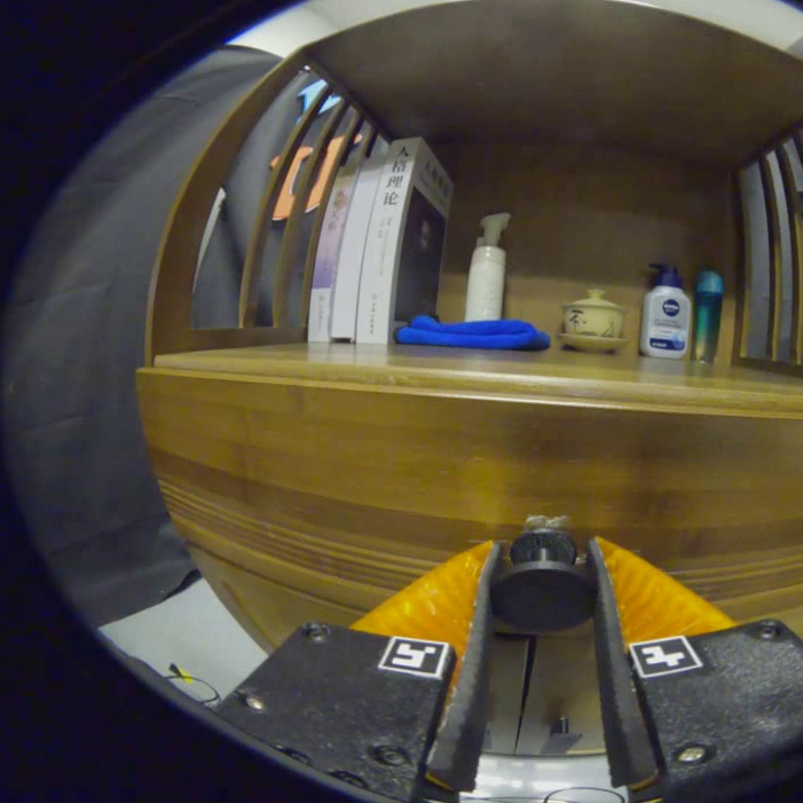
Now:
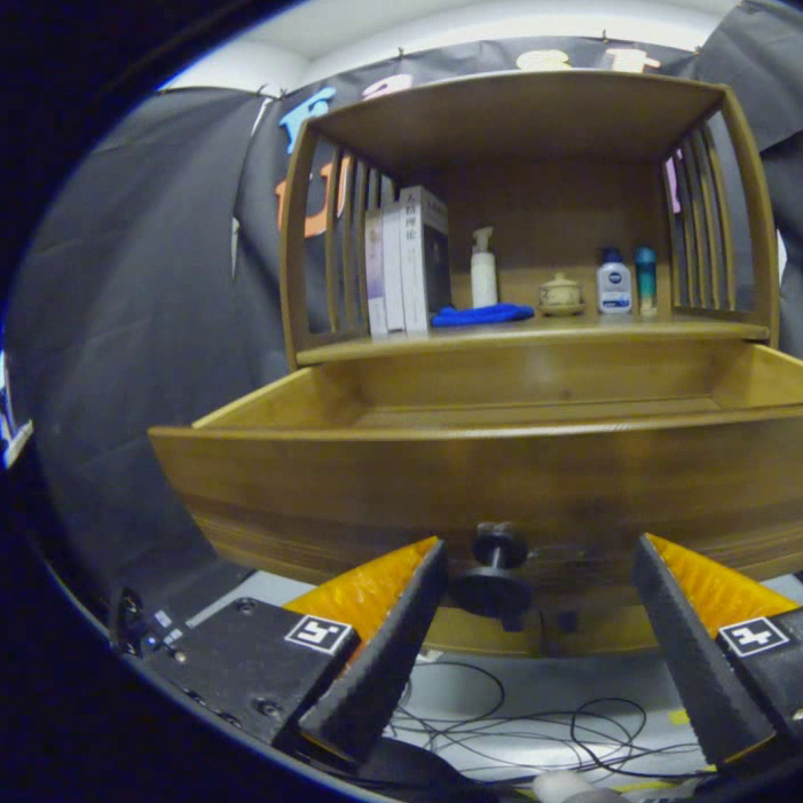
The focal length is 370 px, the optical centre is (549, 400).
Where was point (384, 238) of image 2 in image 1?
[353, 202]
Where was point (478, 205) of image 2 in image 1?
[495, 186]
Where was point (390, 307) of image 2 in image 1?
[338, 303]
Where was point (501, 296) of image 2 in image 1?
[506, 311]
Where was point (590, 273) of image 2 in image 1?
[636, 297]
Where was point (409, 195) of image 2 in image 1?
[402, 147]
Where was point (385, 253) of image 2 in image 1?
[349, 223]
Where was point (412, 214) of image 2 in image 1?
[400, 172]
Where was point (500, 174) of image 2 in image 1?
[532, 153]
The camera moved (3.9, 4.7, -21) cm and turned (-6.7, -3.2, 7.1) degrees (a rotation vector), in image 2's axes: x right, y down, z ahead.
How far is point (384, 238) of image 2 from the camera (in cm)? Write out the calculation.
Match in image 1: (353, 202)
Lens distortion: too large to triangulate
Depth ≈ 48.3 cm
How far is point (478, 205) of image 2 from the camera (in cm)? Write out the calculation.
Match in image 1: (495, 186)
Lens distortion: too large to triangulate
Depth ≈ 60.8 cm
